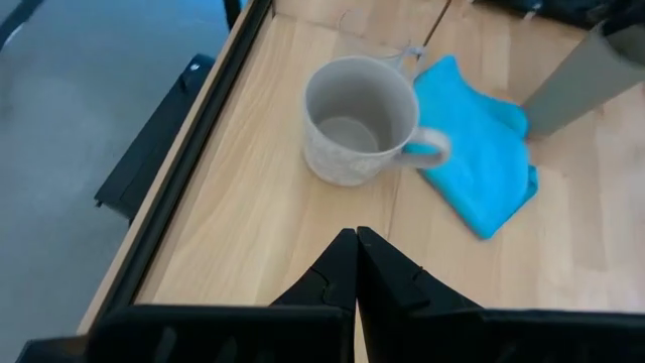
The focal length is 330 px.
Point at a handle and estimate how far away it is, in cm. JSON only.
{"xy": [426, 136], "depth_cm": 28.8}
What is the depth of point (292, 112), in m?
0.380
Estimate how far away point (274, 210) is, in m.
0.334
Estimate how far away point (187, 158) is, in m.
0.374
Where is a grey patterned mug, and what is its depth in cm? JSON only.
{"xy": [361, 106], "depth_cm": 35.4}
